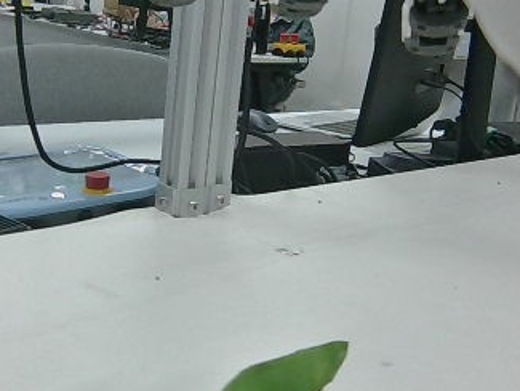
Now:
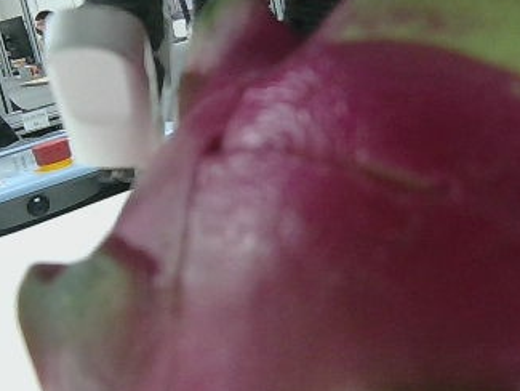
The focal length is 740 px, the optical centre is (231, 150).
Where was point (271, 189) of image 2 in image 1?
out of view
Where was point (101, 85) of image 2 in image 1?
out of view
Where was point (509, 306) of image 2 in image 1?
out of view
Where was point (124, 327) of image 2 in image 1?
out of view
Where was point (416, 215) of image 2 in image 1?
out of view
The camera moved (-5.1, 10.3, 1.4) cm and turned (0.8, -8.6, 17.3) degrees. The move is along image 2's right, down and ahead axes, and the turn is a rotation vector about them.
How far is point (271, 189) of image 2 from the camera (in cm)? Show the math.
In image 1: out of view, so can't triangulate
Depth by eye ~ 7.6 cm
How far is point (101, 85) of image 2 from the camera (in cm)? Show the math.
In image 1: out of view, so can't triangulate
Depth by eye ~ 11.5 cm
